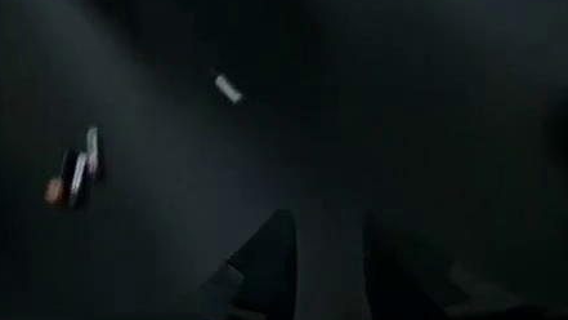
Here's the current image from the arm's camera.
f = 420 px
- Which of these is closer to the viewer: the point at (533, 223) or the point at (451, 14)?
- The point at (533, 223).
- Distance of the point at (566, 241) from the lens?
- 28.8 cm.
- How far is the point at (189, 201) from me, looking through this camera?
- 34.7 cm.
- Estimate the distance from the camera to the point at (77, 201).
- 36.4 cm.
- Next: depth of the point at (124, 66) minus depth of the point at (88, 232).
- 6.9 cm.
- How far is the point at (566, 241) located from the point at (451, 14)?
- 21.4 cm.
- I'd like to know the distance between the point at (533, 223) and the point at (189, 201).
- 26.0 cm.
